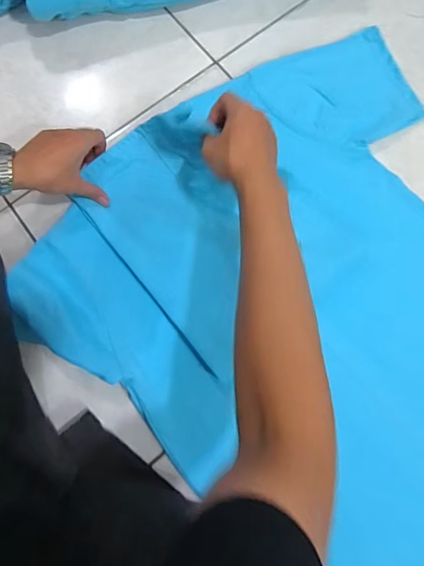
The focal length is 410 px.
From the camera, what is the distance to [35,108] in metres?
0.567

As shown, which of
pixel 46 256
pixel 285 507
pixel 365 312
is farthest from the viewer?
pixel 365 312

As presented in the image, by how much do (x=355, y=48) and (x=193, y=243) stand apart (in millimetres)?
413

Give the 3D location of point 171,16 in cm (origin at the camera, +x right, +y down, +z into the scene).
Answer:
(-6.7, -44.4, 61.0)

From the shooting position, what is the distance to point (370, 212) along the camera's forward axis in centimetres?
60.1

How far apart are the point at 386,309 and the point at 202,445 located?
0.297 meters

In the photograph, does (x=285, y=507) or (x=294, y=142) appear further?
(x=294, y=142)

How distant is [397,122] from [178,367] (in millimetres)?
487

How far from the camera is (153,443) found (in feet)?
1.866

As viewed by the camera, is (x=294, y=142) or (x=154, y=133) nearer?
(x=154, y=133)

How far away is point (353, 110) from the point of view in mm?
626

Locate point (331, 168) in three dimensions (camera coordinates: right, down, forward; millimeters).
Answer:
(170, -170, 602)

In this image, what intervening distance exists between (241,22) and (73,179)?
0.400 m

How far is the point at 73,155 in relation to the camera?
494 millimetres

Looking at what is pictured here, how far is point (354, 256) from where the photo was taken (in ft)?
1.955

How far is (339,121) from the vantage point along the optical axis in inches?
24.52

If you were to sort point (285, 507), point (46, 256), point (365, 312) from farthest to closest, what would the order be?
1. point (365, 312)
2. point (46, 256)
3. point (285, 507)

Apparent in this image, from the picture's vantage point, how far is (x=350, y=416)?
58.5 centimetres

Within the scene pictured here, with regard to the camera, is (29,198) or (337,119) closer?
(29,198)

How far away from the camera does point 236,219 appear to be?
564 mm

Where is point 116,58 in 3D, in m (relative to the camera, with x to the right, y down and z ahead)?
(-0.152, -0.355, 0.582)

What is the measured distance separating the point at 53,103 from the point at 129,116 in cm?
12.0

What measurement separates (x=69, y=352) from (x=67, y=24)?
51.6cm
